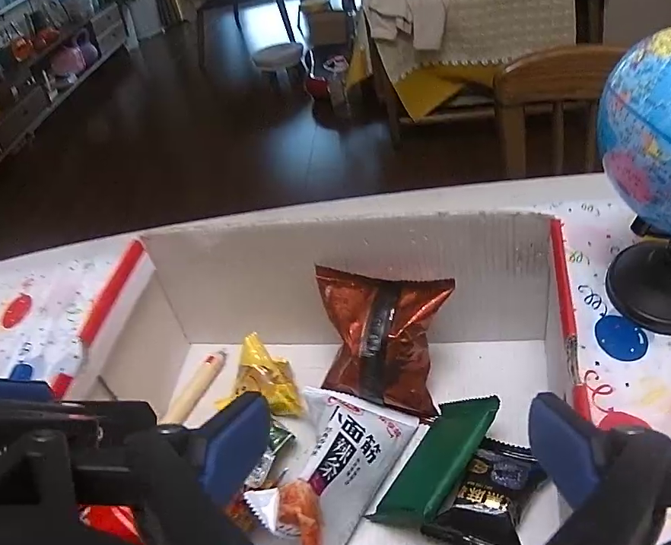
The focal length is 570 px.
What distance is the white-grey packet at <361, 463> from the camera at in metres?
Approximately 0.307 m
I want to know how far the spot at <327, 452> is from the camera. Give it in metres.
Approximately 0.290 m
is the spot at <424, 280> more distant from the lens than the black packet at <485, 501>
Yes
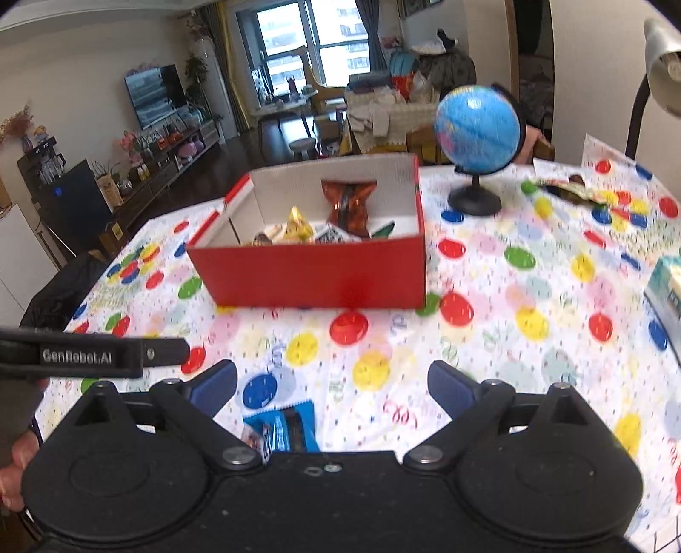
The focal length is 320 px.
What distance is the loose wrapper at <299, 427> from the camera at in metres?
Approximately 0.257 m
I want to know how far the spot at <325, 82> is from the camera. Give it in metres.
Approximately 4.162 m
is the red box at <315, 272> more distant from the lens than the spot at <154, 78>
No
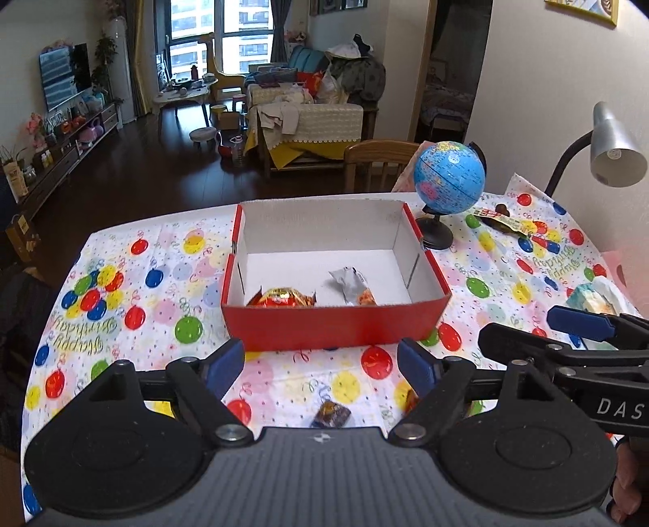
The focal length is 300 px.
What distance is the grey-orange packet at <354, 286> from the camera at in metres?
Approximately 0.460 m
I want to know how far the blue globe at <448, 178> is from the camera. Give it in metres.
Approximately 0.472 m
is the red cardboard box at <337, 324> more distant from the lens than the brown-yellow snack packet at <503, 219>
No
